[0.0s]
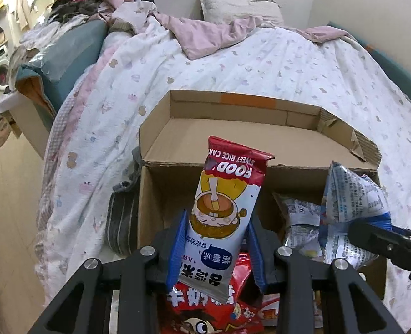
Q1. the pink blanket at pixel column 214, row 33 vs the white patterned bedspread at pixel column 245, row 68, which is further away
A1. The pink blanket.

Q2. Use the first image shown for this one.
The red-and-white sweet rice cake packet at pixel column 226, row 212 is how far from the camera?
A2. 10.3 cm.

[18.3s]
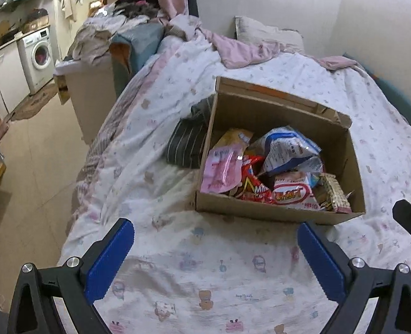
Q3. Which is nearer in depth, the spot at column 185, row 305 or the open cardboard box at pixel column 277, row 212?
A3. The spot at column 185, row 305.

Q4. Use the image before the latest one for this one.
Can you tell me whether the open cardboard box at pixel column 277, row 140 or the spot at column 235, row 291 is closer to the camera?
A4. The spot at column 235, row 291.

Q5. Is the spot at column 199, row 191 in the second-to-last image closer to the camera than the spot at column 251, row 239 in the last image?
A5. Yes.

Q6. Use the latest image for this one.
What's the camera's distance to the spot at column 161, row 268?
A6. 22.0 cm.

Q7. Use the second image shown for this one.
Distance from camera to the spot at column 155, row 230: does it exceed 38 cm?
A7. No.

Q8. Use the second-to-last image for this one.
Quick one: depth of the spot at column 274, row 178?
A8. 19.2 cm.

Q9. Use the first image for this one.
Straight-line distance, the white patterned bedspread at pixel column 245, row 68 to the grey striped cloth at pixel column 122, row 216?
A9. 50.5 cm.

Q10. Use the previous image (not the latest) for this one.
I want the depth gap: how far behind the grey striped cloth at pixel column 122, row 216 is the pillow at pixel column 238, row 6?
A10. 75.6 cm.

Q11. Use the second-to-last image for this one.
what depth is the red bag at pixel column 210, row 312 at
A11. 13.8 cm.

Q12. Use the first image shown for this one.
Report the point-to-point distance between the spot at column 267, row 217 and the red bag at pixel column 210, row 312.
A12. 14.9 cm.

